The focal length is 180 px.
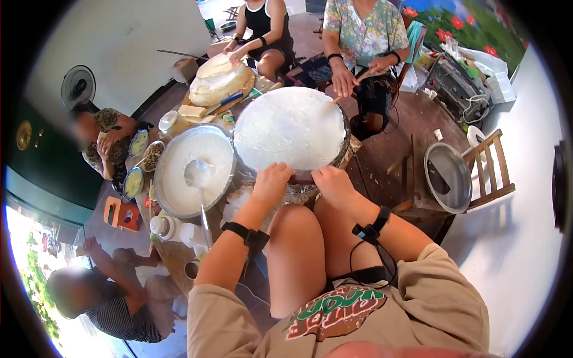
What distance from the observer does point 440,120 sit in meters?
1.130

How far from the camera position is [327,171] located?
1.320 feet

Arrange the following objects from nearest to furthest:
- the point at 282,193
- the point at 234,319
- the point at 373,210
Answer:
the point at 234,319
the point at 373,210
the point at 282,193

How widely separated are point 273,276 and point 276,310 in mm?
114

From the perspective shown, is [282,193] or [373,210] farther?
[282,193]

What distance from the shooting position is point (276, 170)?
40.9cm

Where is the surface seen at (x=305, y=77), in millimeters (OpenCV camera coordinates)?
(89, -575, 840)

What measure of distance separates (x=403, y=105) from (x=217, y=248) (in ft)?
5.515

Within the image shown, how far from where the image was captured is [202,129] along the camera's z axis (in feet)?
2.183

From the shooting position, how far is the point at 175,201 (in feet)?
1.972

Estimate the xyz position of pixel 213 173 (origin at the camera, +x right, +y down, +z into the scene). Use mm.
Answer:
(-267, -46, 621)

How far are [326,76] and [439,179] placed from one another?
77.3cm

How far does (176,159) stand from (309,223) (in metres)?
0.611

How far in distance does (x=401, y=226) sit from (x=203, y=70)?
1224mm

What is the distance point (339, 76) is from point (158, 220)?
0.774 metres

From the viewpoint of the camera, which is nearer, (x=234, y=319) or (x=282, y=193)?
(x=234, y=319)

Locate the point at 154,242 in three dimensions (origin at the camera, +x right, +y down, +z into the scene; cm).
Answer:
(-59.5, 24.8, 63.3)

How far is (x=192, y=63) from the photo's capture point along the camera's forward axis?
153.0 cm

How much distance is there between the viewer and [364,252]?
48.0cm

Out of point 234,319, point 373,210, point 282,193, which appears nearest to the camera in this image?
point 234,319

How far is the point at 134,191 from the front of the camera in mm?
677

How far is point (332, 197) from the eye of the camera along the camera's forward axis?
386 millimetres
